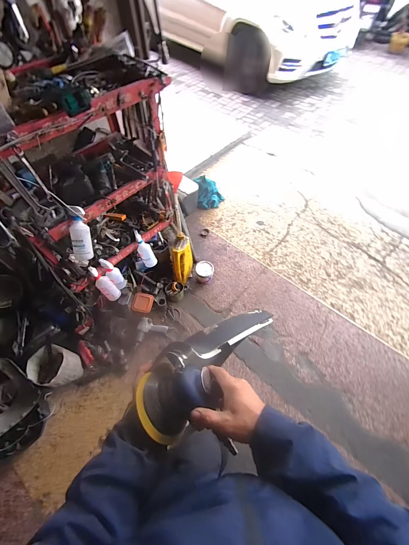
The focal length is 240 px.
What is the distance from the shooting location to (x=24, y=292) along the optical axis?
1241mm

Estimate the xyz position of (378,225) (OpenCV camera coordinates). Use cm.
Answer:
(149.2, -40.5, 207.4)

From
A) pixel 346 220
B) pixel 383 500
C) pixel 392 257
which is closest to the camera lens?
pixel 383 500

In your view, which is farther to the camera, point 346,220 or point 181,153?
point 181,153

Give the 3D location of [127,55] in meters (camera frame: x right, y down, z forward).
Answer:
(-0.302, -0.851, 0.946)

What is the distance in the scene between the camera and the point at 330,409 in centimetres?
128.1

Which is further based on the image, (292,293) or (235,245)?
(235,245)

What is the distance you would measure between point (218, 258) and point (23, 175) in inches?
48.27

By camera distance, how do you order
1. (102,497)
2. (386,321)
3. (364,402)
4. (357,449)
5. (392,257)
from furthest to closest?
(392,257) → (386,321) → (364,402) → (357,449) → (102,497)

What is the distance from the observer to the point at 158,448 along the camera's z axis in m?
0.393

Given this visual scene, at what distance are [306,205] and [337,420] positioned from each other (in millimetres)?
1687

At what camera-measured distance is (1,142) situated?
668mm

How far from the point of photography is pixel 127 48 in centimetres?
95.9

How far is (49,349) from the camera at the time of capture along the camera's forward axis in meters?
1.259

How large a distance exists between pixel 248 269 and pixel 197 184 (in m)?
0.860

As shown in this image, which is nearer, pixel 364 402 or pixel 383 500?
pixel 383 500

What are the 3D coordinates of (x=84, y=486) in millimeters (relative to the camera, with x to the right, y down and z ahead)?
(-166, 296, 334)

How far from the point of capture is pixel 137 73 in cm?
92.0

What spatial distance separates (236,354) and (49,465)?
1.077m

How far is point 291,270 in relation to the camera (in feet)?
5.897

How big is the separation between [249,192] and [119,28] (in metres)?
1.494

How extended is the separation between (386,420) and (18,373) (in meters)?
1.890

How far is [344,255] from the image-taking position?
6.230ft
